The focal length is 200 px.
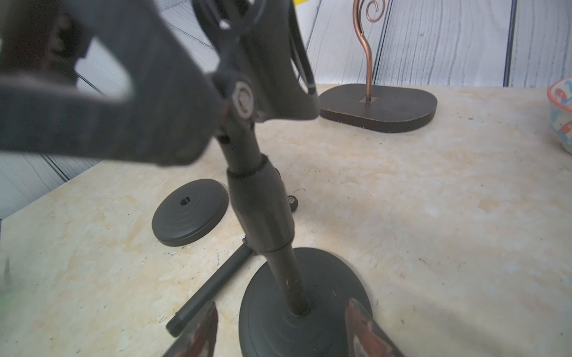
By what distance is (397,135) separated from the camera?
1.023 feet

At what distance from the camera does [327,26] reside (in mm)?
488

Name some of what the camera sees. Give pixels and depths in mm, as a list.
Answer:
- stand [259, 210]: 79 mm

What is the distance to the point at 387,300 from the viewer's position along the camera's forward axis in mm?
168

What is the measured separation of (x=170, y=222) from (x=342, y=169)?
0.25m

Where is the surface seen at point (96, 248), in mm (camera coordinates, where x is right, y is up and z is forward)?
(-274, -80, 294)

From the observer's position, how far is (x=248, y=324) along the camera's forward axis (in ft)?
0.54

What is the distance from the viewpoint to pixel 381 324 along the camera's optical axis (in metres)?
0.16

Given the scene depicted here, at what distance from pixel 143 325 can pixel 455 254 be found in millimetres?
306

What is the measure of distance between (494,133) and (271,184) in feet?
1.16

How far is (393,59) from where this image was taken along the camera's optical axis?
0.45 m

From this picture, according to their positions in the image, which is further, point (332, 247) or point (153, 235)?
point (153, 235)

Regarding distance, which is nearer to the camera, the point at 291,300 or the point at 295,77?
the point at 295,77

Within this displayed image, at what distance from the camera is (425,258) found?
183 millimetres

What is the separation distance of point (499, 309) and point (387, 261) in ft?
0.25

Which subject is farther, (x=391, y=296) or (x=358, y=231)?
(x=358, y=231)

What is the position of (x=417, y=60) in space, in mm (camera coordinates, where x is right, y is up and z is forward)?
(283, 254, 419)

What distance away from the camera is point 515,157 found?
235mm
